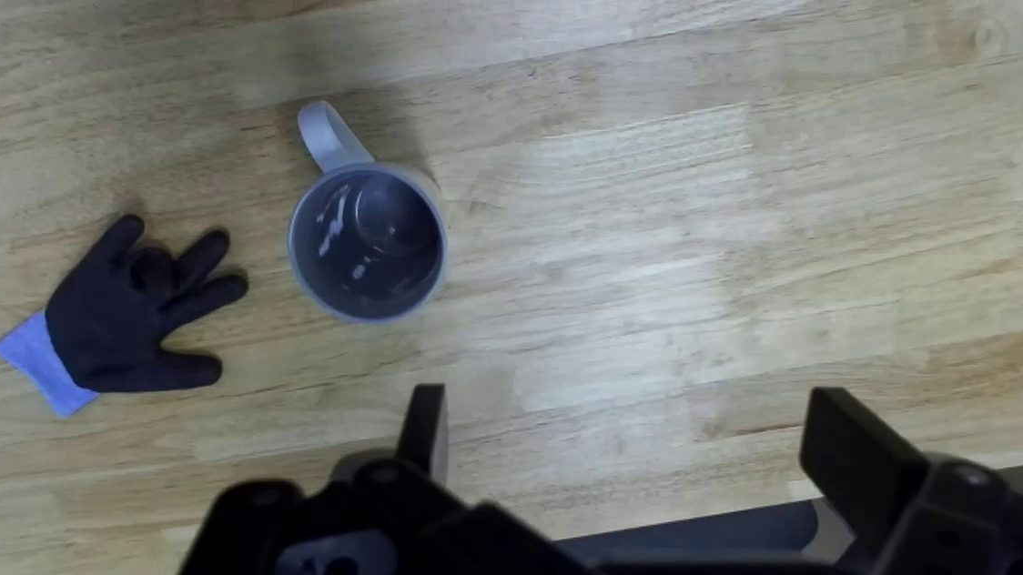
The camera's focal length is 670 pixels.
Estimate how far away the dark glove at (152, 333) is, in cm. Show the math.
Physical span: about 11.8 cm
Edges: (80, 263), (205, 384)
Span in the image = sqrt((205 - 80)^2 + (384 - 263)^2) = 174 px
Distance from the camera = focal length * physical span / span in the image = 670 * 11.8 / 174 = 45.4 cm
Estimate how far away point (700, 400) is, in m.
0.528
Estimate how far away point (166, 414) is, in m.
0.518
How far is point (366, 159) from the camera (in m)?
0.404
